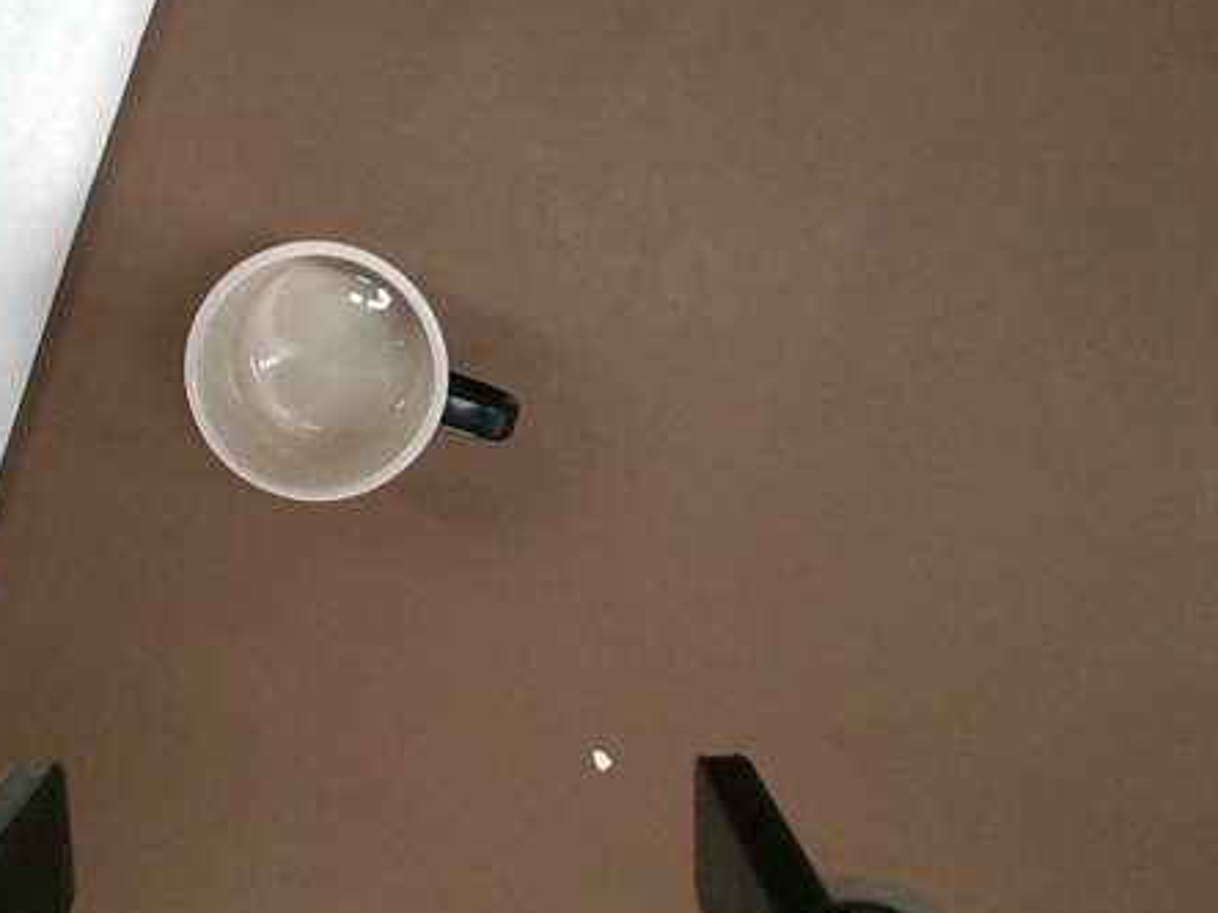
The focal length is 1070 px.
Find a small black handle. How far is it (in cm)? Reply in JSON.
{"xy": [482, 408], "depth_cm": 40.2}
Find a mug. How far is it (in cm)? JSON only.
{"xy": [323, 389], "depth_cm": 46.3}
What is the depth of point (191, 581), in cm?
47.8
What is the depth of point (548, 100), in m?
0.46
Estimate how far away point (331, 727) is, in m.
0.49
